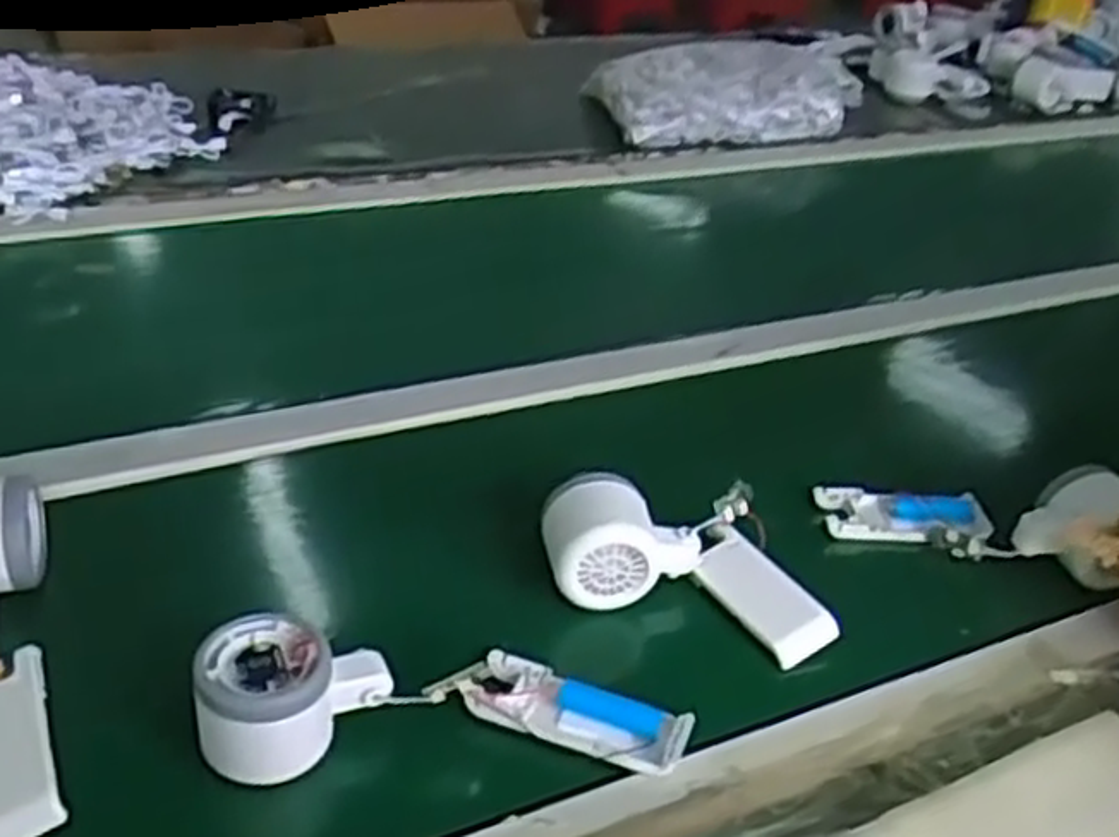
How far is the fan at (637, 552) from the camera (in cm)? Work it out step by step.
Edges: (540, 530), (837, 621)
Actual span ≈ 17.1 cm
Span in the image = √((837 − 540)² + (621 − 530)²) = 311 px
Focal length ≈ 1170 px
Distance = focal length × actual span / span in the image = 1170 × 17.1 / 311 = 64.3 cm
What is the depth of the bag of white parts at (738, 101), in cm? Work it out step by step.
Edges: (583, 94), (862, 83)
Actual span ≈ 31.4 cm
Span in the image = √((862 − 583)² + (94 − 83)²) = 279 px
Distance = focal length × actual span / span in the image = 1170 × 31.4 / 279 = 131.7 cm
